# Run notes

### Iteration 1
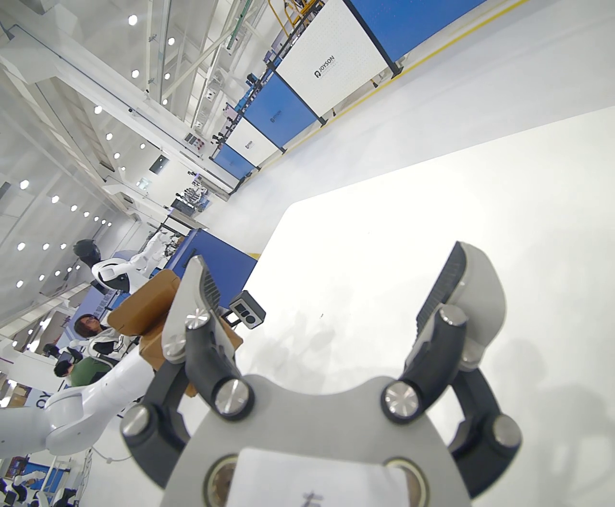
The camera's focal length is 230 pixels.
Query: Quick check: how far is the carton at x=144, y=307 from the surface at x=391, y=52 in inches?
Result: 145.9 inches
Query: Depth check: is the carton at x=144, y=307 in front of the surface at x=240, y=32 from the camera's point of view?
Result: yes
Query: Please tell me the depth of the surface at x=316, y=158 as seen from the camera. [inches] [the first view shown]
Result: 132.7 inches
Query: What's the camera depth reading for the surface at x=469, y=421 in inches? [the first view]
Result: 2.7 inches

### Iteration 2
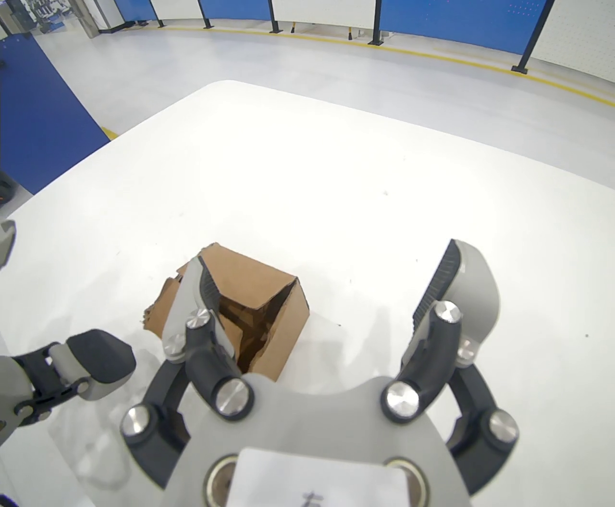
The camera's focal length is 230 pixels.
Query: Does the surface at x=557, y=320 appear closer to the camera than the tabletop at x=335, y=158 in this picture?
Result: yes
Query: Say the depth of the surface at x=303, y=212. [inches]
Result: 12.0 inches

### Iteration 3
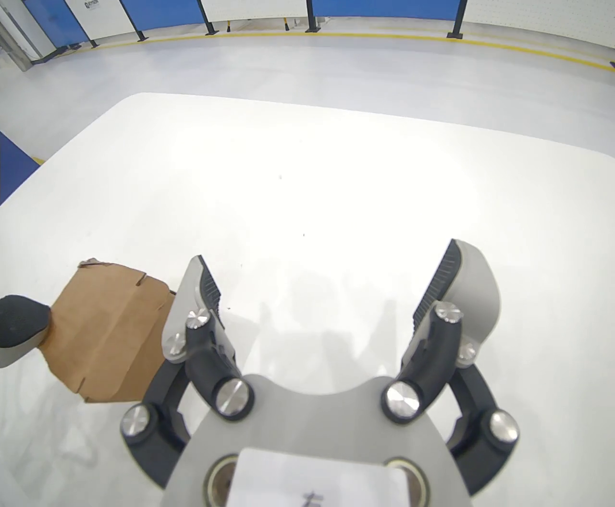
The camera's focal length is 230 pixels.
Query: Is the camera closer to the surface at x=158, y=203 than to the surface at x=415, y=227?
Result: no
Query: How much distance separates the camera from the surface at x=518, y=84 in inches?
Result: 64.9 inches

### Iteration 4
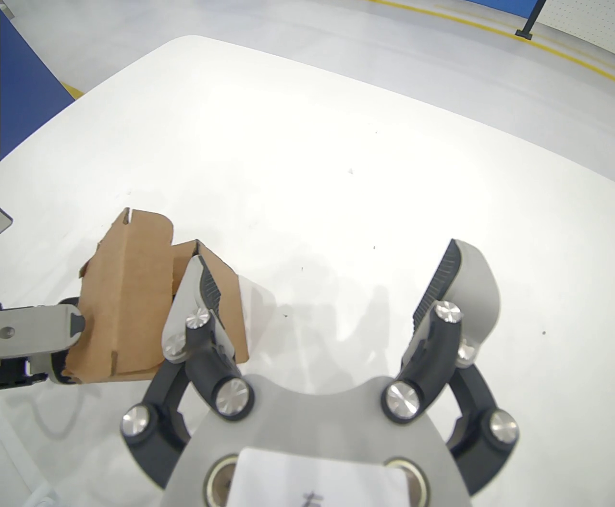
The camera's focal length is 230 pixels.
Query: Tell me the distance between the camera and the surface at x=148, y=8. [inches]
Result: 95.3 inches

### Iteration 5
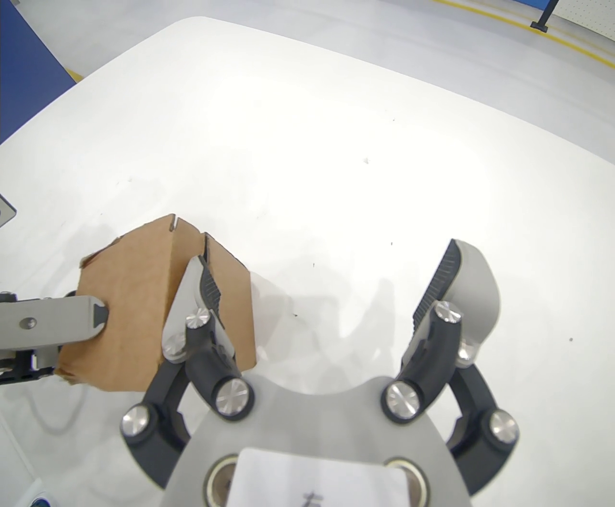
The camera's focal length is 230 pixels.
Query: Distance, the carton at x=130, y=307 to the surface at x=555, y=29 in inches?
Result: 130.6 inches
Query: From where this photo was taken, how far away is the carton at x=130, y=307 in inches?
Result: 4.1 inches
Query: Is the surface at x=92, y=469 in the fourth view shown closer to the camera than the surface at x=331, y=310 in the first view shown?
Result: yes
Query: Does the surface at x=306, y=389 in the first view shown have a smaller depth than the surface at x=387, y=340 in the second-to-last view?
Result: no

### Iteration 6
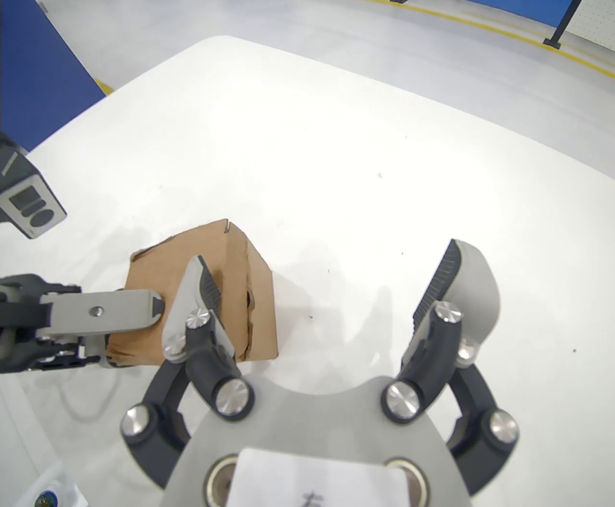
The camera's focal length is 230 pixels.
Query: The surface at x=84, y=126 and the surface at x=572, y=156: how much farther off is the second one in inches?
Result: 33.9 inches
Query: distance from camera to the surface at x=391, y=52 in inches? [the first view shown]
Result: 109.9 inches
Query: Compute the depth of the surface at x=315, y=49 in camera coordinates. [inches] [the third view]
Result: 91.5 inches
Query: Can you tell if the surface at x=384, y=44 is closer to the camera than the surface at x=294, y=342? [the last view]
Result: no
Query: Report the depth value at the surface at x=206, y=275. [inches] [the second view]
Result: 4.1 inches
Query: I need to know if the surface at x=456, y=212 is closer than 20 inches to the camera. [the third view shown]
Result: yes
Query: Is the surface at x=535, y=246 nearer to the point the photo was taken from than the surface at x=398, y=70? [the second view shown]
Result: yes
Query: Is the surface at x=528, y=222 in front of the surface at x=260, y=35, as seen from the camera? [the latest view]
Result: yes
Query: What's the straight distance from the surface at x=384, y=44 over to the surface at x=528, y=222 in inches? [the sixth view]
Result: 90.8 inches
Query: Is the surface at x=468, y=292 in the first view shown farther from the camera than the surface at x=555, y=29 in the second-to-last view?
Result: no
